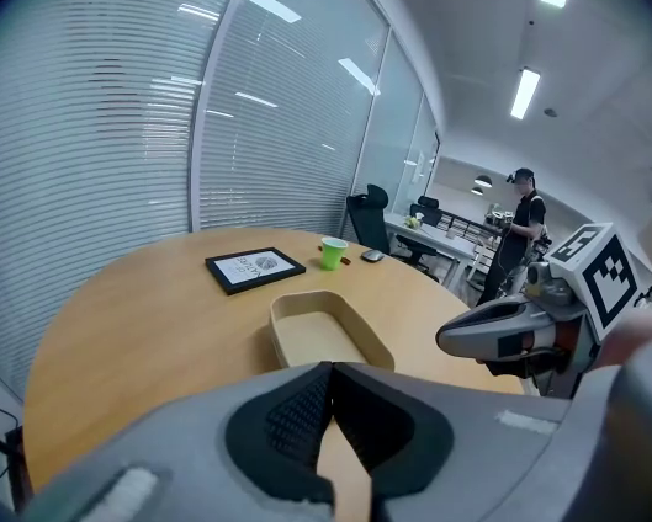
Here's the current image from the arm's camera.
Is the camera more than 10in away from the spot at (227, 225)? yes
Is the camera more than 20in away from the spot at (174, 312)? no
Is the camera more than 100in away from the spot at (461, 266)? no
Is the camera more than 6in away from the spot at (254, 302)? yes
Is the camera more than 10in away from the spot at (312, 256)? yes
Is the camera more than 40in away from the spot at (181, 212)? no
